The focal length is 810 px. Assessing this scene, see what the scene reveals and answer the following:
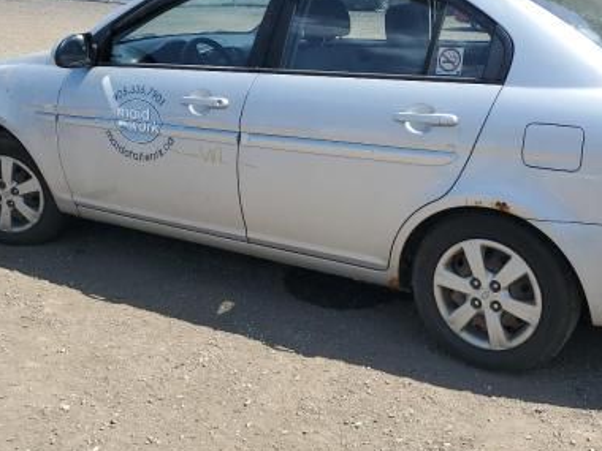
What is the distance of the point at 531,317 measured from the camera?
10.7 ft

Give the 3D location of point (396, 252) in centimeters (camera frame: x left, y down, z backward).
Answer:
(-42, 12, -355)

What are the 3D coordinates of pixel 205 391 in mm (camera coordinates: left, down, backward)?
(386, 676, -3416)

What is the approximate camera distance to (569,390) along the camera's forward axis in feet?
10.9

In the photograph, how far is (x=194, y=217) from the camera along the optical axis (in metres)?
4.17

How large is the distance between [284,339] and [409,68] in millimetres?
1373

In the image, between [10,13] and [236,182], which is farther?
[10,13]

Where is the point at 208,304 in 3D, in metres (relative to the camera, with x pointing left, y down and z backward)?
(0.46, 0.40, -4.19)

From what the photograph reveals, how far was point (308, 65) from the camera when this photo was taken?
12.3 ft

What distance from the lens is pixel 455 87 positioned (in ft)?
10.7

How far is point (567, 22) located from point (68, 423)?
8.35ft

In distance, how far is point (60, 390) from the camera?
3477mm

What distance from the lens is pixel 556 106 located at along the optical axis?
9.92 feet

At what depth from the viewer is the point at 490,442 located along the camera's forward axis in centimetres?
301

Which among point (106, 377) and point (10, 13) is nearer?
point (106, 377)

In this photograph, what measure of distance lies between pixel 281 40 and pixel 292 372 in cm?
154

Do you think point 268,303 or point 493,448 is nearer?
point 493,448

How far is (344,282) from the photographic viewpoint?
443 cm

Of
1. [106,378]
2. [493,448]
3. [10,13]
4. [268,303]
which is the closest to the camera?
[493,448]

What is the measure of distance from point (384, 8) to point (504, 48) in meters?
0.66

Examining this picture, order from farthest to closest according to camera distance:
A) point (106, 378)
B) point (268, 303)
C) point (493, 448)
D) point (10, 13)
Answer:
point (10, 13)
point (268, 303)
point (106, 378)
point (493, 448)

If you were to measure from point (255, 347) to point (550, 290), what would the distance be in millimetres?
1363

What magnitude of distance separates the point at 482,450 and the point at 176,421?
1168 mm
